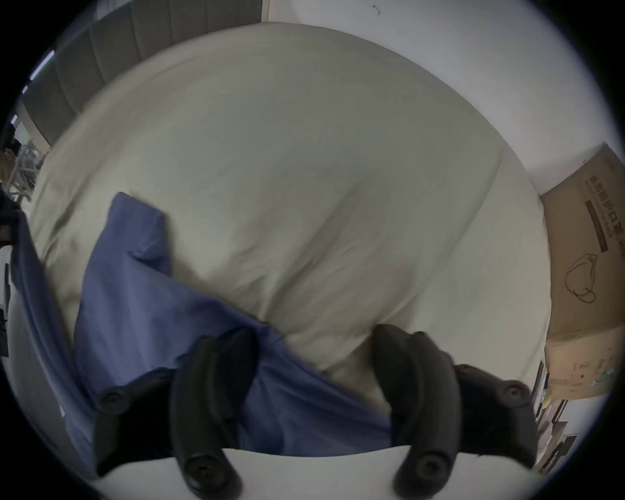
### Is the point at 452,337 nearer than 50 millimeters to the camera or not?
no

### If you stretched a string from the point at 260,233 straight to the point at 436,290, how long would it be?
109 millimeters

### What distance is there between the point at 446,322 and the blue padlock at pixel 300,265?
not found

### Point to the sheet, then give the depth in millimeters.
286,151, 110 millimeters

